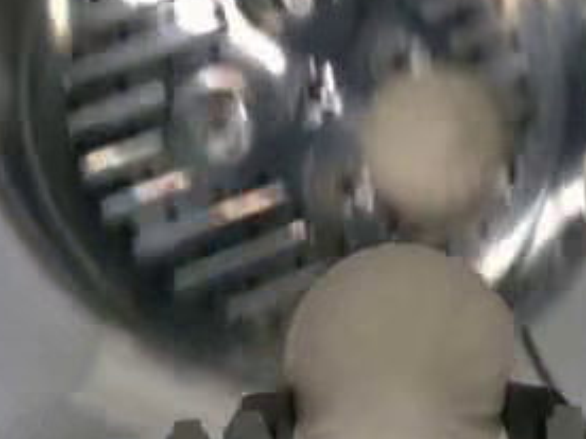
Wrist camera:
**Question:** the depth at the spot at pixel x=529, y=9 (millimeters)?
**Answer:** 353 mm

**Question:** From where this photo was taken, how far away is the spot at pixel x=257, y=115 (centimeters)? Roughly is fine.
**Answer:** 37 cm

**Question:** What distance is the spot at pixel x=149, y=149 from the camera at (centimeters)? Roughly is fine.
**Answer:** 36 cm

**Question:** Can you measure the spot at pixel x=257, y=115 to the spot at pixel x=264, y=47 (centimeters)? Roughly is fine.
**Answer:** 4 cm

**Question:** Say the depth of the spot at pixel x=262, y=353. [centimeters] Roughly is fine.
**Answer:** 36 cm

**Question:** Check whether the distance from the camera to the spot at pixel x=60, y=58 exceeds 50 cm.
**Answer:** no

